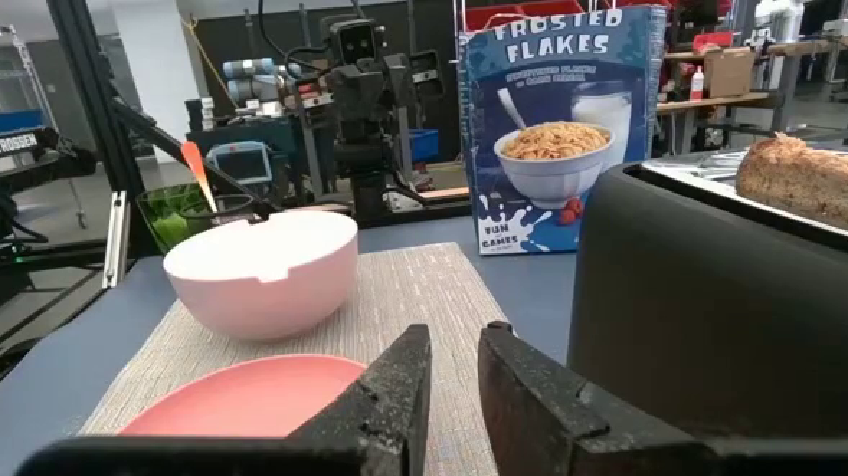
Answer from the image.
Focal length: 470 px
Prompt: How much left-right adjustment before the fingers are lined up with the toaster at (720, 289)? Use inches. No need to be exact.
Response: 3 in to the right.

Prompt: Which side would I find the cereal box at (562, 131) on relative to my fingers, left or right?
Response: Right.

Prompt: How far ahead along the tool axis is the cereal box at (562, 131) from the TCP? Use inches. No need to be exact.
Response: Around 16 in forward.

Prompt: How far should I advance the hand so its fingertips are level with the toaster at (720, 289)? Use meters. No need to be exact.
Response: 0.03 m from the fingertips.

